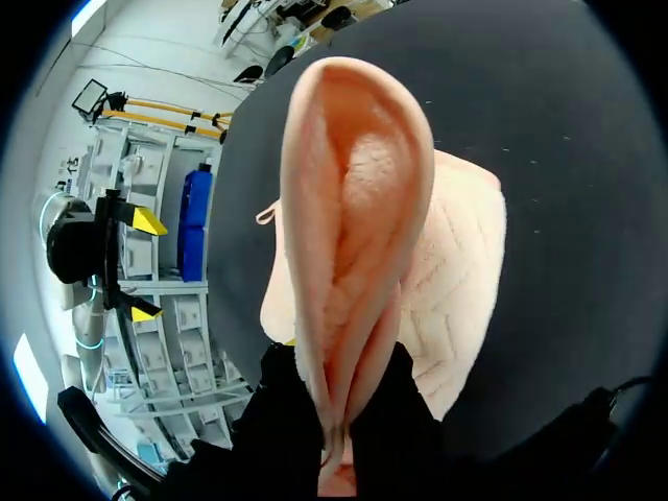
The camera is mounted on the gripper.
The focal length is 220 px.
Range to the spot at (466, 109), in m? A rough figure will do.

0.13 m

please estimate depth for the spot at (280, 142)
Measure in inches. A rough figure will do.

12 in

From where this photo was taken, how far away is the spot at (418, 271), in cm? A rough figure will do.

16 cm

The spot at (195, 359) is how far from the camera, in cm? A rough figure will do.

162 cm

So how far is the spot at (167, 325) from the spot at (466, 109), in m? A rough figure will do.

2.24 m

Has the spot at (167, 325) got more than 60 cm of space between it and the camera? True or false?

true

